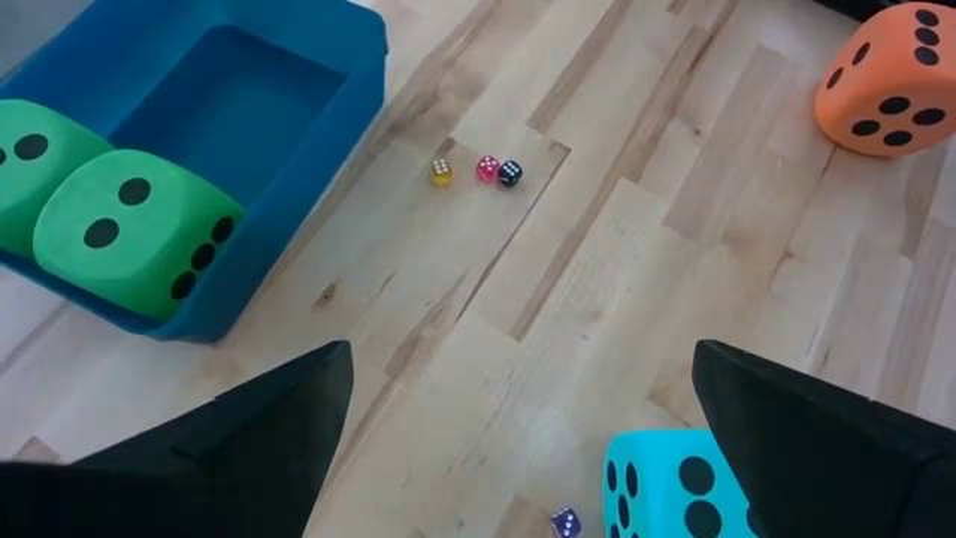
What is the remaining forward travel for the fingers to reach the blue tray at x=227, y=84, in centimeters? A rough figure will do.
32 cm
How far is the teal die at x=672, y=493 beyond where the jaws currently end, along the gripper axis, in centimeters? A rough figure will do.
8 cm
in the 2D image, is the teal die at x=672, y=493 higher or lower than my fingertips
lower
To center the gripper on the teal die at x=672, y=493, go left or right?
right
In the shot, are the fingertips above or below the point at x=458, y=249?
below
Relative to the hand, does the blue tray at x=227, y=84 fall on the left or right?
left
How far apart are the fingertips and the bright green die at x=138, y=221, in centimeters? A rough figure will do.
24 cm
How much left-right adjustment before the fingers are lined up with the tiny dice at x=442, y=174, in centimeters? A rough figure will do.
left 4 cm
